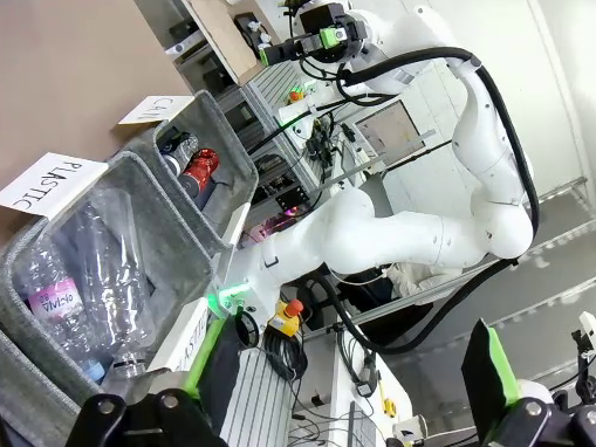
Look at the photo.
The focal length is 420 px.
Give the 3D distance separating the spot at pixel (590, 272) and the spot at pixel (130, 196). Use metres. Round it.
Just about 2.87 metres.
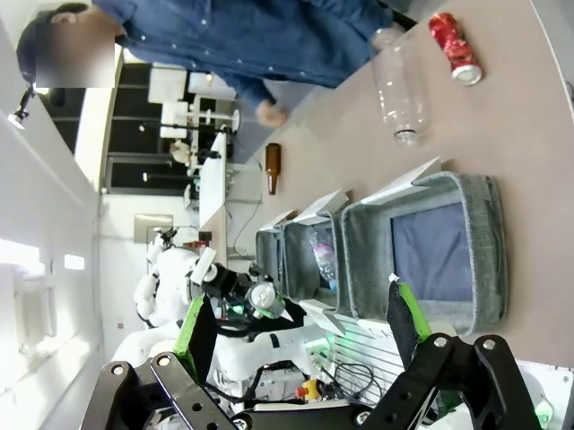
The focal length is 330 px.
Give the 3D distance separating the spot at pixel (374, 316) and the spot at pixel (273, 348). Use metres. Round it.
Just about 0.53 metres.
